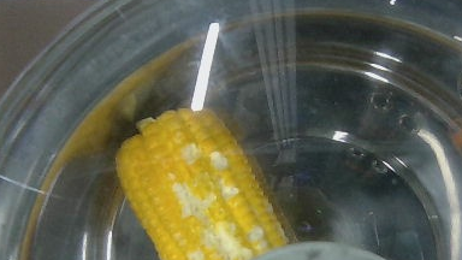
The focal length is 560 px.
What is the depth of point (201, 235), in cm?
21.6
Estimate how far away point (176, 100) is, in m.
0.220
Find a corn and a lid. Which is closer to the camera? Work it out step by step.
Corn: pixel (197, 199), depth ≈ 21.5 cm
Lid: pixel (422, 117), depth ≈ 24.7 cm
Depths: 21.5 < 24.7
Closer to the camera: corn
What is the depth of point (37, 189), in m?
0.192
